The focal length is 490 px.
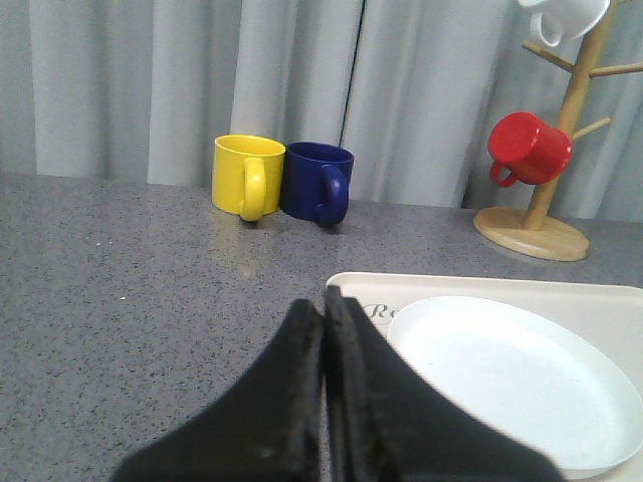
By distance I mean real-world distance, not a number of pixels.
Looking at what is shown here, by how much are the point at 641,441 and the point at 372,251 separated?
1.015 ft

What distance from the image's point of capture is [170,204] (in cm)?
61.3

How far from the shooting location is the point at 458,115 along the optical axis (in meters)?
0.688

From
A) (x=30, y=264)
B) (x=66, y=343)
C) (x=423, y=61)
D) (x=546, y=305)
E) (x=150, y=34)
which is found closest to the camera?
(x=66, y=343)

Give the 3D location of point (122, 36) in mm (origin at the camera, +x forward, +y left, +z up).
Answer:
(623, 251, 228)

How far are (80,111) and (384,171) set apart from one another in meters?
0.411

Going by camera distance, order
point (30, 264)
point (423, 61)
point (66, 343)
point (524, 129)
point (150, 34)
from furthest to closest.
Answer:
point (423, 61) → point (150, 34) → point (524, 129) → point (30, 264) → point (66, 343)

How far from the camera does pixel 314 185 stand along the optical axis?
605mm

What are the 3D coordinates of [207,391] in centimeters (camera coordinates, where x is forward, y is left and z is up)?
(33.3, 7.7, -11.6)

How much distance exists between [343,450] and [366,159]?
24.74 inches

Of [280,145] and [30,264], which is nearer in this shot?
[30,264]

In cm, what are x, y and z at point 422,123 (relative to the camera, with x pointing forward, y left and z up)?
(69.2, -14.0, 13.4)

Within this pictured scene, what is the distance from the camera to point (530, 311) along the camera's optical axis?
1.609 ft

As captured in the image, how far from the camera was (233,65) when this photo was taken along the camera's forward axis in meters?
0.647

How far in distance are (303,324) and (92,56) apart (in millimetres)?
621

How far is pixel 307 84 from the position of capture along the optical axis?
66.0 centimetres

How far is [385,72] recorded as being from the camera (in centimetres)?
65.5

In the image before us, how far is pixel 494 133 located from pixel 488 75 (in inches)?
4.26

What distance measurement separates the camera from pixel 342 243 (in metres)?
0.580

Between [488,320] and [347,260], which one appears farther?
[347,260]

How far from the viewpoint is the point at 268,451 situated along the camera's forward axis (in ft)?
0.199

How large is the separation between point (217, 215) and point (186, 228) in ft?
0.174

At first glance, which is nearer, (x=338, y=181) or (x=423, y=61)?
(x=338, y=181)
